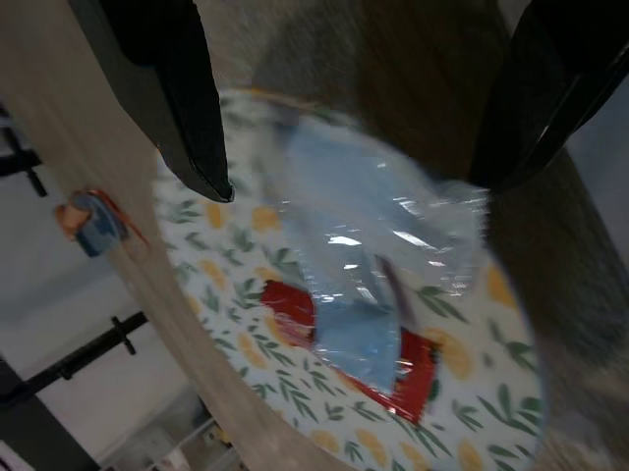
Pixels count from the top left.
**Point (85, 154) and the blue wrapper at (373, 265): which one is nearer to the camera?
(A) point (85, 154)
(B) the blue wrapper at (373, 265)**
B

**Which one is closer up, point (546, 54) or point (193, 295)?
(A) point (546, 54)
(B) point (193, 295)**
A

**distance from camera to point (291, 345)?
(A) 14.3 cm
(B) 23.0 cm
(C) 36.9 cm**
B

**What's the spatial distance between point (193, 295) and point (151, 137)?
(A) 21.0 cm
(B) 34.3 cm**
A

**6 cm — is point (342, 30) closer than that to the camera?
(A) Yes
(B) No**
B

